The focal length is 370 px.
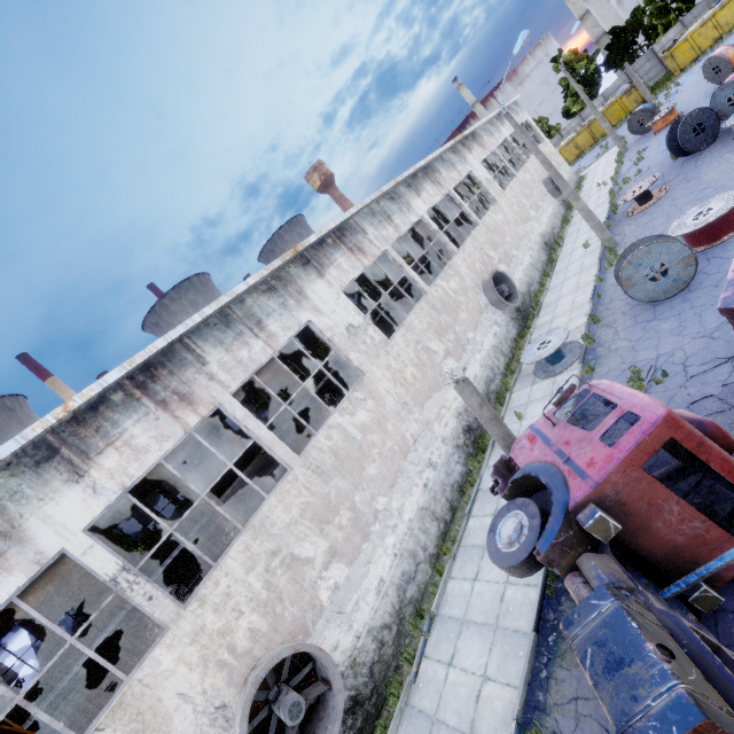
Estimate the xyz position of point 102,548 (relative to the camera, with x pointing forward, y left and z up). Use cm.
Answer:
(729, 525, -361)

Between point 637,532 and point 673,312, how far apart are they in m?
9.39

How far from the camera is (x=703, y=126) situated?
19016 mm

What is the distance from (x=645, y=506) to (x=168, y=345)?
10194 millimetres

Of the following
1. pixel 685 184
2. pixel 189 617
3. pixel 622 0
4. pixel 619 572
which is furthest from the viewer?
pixel 622 0

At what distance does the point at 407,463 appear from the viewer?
12.1 metres

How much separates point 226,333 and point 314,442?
4.00 metres

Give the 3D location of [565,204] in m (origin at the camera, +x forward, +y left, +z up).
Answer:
(31.28, -16.96, 13.83)

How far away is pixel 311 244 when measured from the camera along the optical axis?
43.4 feet

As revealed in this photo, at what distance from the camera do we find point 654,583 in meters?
5.42

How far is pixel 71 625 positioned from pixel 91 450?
8275cm

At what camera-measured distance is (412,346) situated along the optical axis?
14.3 metres

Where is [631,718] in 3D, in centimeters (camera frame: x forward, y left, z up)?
(334, -240, -320)

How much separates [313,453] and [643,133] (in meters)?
38.9

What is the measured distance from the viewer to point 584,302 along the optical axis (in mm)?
16750

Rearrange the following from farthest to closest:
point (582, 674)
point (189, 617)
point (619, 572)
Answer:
point (189, 617) > point (582, 674) > point (619, 572)

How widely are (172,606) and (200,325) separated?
6.58 meters

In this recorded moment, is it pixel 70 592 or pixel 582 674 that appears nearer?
pixel 582 674

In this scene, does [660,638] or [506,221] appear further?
[506,221]

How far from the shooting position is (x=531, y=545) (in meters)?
5.80

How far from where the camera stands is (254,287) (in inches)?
452

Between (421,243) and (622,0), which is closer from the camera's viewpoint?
(421,243)

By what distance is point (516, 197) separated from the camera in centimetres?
2589
